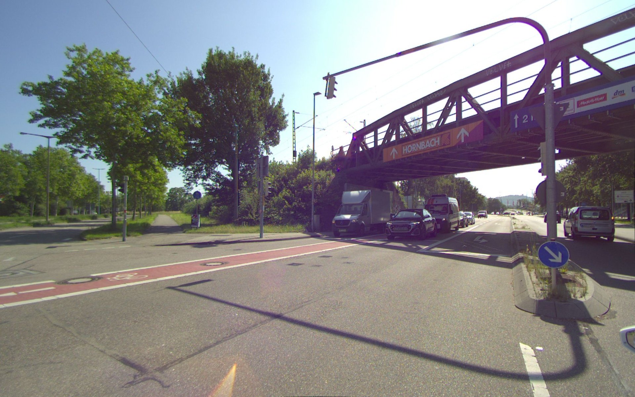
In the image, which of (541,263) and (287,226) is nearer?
(541,263)

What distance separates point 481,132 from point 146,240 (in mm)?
19191

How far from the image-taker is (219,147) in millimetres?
30314

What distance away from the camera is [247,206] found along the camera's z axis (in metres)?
28.3

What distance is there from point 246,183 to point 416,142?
18851 millimetres

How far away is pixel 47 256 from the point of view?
12.2 meters

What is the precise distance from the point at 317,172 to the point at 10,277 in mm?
23787

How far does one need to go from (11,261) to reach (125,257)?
353 cm

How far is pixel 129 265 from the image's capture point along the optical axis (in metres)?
10.0

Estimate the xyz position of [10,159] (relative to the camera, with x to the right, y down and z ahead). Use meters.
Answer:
(-42.52, -5.41, 44.76)

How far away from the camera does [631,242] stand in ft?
54.3

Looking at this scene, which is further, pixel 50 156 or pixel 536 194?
pixel 50 156

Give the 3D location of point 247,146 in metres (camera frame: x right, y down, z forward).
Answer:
(-7.65, -5.52, 34.46)

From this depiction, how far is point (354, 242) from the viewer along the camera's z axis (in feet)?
55.7

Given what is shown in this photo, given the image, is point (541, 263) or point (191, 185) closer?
point (541, 263)

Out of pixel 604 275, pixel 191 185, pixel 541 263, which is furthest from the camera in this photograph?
pixel 191 185

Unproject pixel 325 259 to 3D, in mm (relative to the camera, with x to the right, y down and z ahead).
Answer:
(181, 1868, 10842)

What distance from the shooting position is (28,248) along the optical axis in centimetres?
1466

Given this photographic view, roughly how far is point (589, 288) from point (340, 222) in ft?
50.5

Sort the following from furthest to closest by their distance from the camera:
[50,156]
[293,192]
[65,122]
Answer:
[50,156], [293,192], [65,122]

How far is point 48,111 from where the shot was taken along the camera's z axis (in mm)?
21002

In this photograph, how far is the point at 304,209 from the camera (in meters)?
27.1

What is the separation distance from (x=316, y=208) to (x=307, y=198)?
5.64 feet
